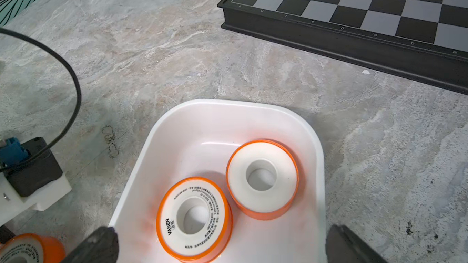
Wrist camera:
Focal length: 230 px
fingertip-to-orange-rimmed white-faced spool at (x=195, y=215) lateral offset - left 2.4 centimetres
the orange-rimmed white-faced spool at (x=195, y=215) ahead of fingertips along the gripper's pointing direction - 9.9 centimetres
